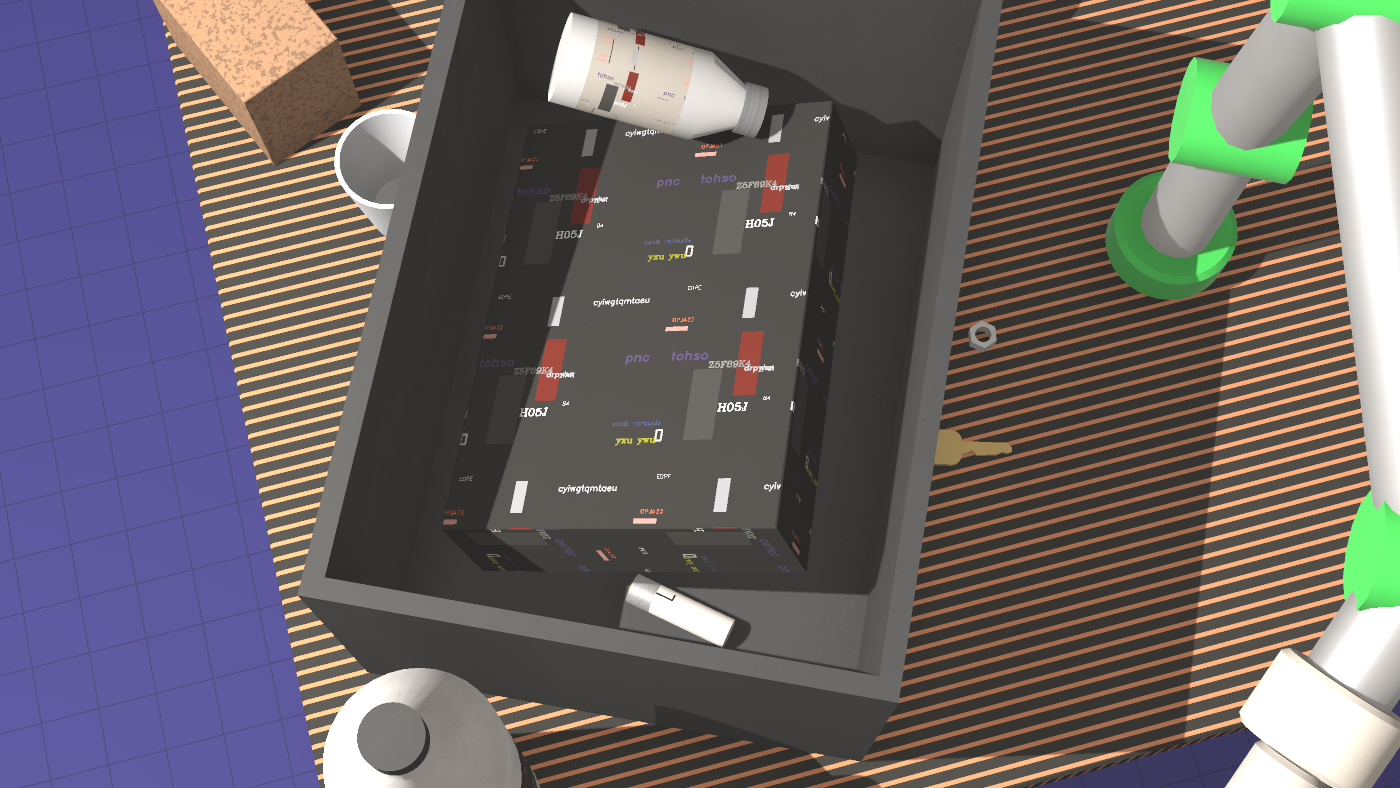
the nut at (985, 329) camera distance: 1.239 metres.
the bottle at (651, 82)–the nut at (985, 329) distance: 0.284 metres.
the key at (958, 448) camera depth: 1.216 metres.
true distance the key at (958, 448) to point (569, 425): 0.265 metres.
nearer the camera, point (1210, 96) or point (860, 265): Point (1210, 96).
point (607, 539)–point (1210, 96) distance: 0.406 metres.
